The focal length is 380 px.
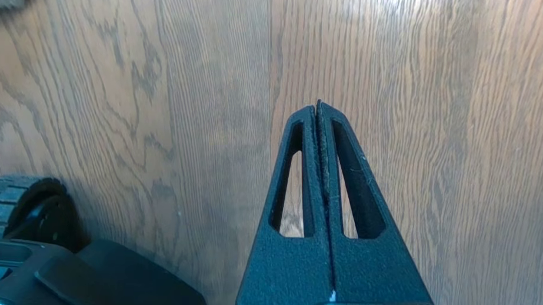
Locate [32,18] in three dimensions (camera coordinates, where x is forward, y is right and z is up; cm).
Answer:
(45.7, -29.4, 16.5)

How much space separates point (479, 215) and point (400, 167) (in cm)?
14.0

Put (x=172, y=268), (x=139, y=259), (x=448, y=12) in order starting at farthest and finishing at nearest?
1. (x=172, y=268)
2. (x=139, y=259)
3. (x=448, y=12)

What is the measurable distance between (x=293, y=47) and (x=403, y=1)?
0.454 feet

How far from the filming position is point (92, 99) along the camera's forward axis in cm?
48.8

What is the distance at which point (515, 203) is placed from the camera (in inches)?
20.01

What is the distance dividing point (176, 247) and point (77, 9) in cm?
34.2

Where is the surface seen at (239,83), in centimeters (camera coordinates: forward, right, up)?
(46.8, -4.1, 8.7)

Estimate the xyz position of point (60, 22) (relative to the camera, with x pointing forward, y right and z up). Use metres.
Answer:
(0.456, -0.259, 0.160)

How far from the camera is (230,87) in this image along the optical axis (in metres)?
0.471

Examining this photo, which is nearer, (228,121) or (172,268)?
(228,121)

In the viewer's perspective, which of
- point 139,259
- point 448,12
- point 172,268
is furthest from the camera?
point 172,268

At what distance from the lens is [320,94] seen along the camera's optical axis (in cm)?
46.7

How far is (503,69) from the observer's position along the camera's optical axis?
0.447m

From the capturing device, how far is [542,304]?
562 millimetres

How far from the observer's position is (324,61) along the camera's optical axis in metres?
0.452

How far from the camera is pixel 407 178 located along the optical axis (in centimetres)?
50.0

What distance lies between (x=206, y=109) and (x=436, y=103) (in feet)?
0.957

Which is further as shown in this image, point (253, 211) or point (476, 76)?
point (253, 211)

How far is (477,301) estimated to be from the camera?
567 millimetres

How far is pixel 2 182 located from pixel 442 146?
0.544 m

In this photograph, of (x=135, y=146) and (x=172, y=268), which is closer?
(x=135, y=146)

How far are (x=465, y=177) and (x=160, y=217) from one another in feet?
1.389
